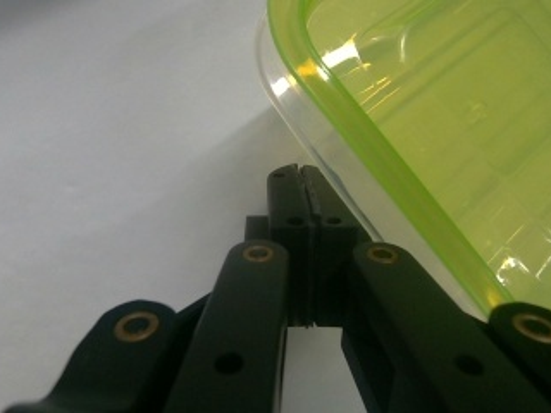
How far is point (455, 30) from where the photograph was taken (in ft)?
0.452

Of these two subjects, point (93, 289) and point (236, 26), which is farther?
point (236, 26)

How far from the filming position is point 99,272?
0.098 m

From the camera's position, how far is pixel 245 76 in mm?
119

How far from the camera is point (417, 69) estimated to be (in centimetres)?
13.0

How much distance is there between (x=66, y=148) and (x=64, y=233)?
0.024m

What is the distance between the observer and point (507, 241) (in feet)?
0.409

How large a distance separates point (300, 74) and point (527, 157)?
3.57 inches

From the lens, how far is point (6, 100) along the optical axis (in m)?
0.102

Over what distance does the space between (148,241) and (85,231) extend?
1.7cm

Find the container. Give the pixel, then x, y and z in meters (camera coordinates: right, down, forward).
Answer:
(460,129), at (0.065, -0.027, 0.131)

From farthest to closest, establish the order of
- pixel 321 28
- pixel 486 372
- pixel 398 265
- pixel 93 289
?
pixel 321 28 > pixel 93 289 > pixel 398 265 > pixel 486 372

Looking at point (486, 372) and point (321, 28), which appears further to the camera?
point (321, 28)

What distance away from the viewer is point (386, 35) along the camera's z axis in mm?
128

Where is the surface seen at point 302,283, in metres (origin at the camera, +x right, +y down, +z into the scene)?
(0.006, 0.017, 0.081)

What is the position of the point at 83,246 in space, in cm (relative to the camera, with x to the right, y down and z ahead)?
(-5.1, 1.1, 9.9)

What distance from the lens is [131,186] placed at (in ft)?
0.343

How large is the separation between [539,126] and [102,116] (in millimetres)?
152
